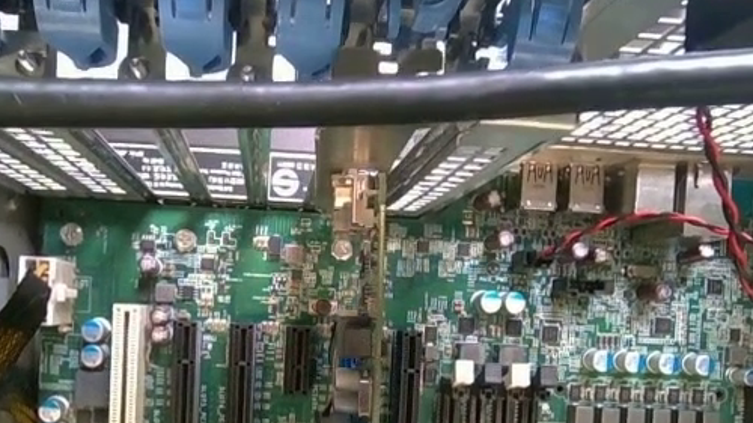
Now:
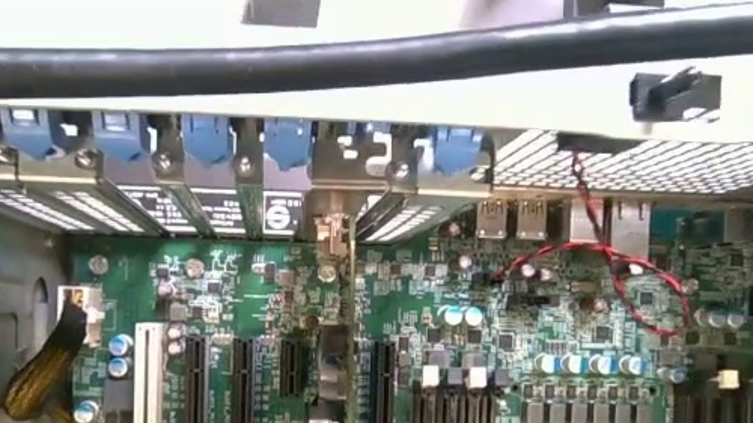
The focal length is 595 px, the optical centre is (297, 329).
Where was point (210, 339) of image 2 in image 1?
[202, 325]
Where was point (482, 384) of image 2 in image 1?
[525, 383]
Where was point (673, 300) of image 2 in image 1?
[745, 289]
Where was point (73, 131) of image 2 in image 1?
[12, 24]
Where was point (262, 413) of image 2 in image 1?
[263, 413]
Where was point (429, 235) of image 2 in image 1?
[464, 207]
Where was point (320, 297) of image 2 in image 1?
[333, 278]
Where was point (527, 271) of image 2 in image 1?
[579, 251]
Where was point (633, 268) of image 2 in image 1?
[703, 250]
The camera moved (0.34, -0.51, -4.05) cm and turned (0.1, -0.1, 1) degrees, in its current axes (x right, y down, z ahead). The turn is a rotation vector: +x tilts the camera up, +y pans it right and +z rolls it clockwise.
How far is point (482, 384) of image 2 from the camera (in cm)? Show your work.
Same point in image 1: (525, 383)
Lens distortion: small
With the camera's turn undone = (525, 383) rotated by (-0.1, 0.1, -1) degrees = (527, 380)
Parallax in x = 527 - 482 = 45 px
Pixels from centre = 527 - 297 = 230 px
Depth = (focal length · move right - pixels from centre · move ahead) / parallax = (595 · 0.34 - 230 · (-4.05)) / 45 = (202.3 - (-931.5)) / 45 = 1133.8 / 45 = 25.2 cm
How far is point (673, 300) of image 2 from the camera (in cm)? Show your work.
Same point in image 1: (745, 289)
Lens distortion: small
With the camera's turn undone = (745, 289) rotated by (-0.1, 0.1, -1) degrees = (746, 282)
Parallax in x = 746 - 673 = 73 px
Pixels from centre = 746 - 297 = 449 px
Depth = (focal length · move right - pixels from centre · move ahead) / parallax = (595 · 0.34 - 449 · (-4.05)) / 73 = (202.3 - (-1818.45)) / 73 = 2020.75 / 73 = 27.7 cm
